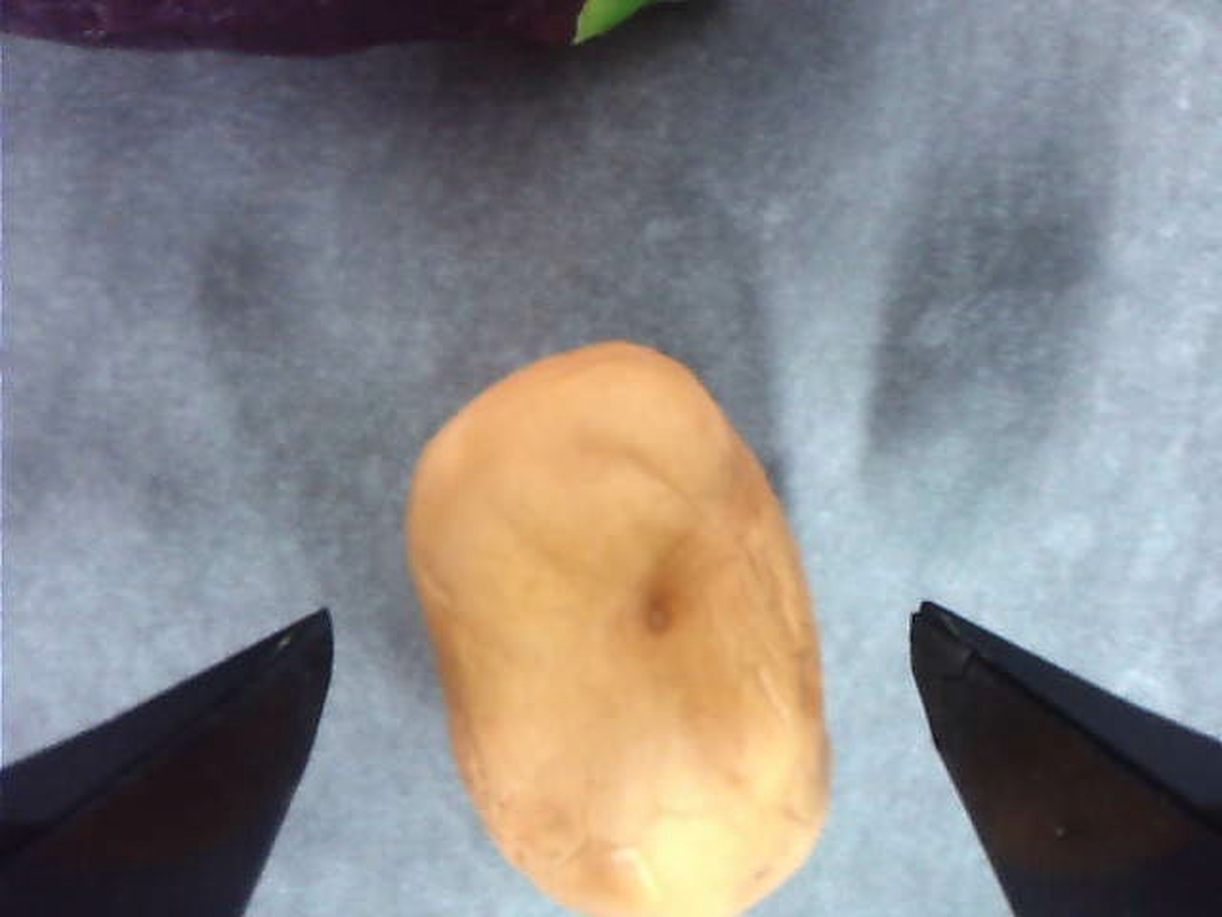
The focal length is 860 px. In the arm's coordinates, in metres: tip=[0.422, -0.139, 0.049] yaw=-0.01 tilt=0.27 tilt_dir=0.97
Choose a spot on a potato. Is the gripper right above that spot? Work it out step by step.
Potato: at (625, 619)
Spot straight below the gripper: (625, 635)
Offset right in the image ≈ -0.003 m
Offset up in the image ≈ 0.009 m
Image right, in the arm's axes = (cos(yaw), sin(yaw)) = (cos(-0.01), sin(-0.01)) = (1.000, -0.010)
Image up, in the arm's axes = (-sin(yaw), cos(yaw)) = (0.010, 1.000)
Move = offset right × image right + offset up × image up = -0.003 × (1.000, -0.010) + 0.009 × (0.010, 1.000) = (-0.003, 0.009) m
Target = tip + move = (0.422, -0.139) + (-0.003, 0.009) = (0.419, -0.130) m
Distance to move = √((-0.003)² + 0.009²) = 0.009 m
Lined up (within 0.02 m)? 0.009 < 0.02, so yes
